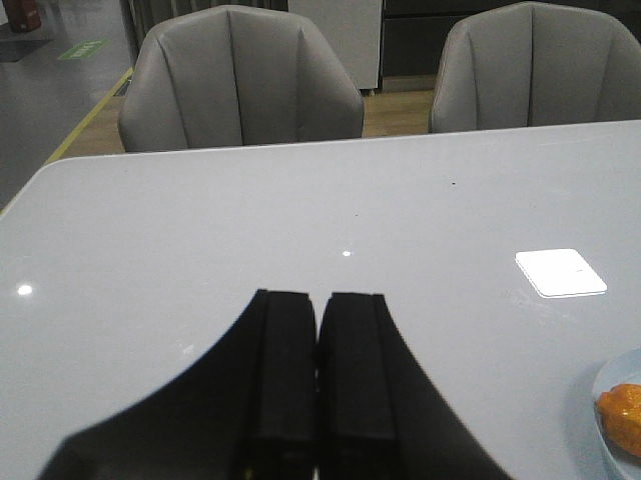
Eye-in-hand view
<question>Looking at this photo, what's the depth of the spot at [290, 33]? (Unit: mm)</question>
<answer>1044 millimeters</answer>
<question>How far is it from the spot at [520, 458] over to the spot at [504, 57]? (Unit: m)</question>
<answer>0.86 meters</answer>
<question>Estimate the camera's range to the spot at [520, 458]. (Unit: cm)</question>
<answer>35 centimeters</answer>
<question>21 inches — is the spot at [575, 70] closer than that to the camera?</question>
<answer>no</answer>
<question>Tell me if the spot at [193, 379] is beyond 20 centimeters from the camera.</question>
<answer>no</answer>
